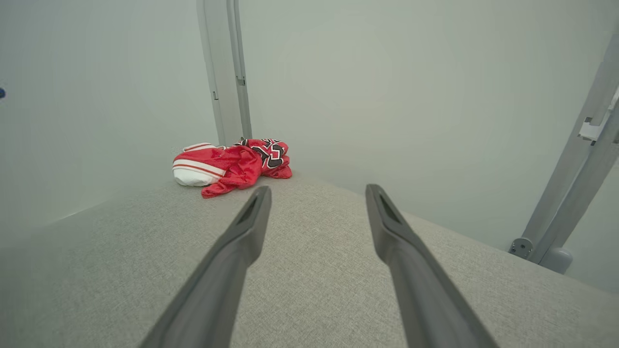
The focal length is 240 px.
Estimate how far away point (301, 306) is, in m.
0.218
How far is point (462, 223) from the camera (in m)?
0.573
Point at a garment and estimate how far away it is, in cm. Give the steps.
Location: (222, 168)
Opposite edges: (174, 177), (285, 152)
Span in the image = sqrt((285 - 174)**2 + (177 - 152)**2) = 114 px
Physical span ~ 20.7 cm
Depth = focal length * physical span / span in the image = 240 * 20.7 / 114 = 43.6 cm
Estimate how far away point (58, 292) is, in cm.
24.1
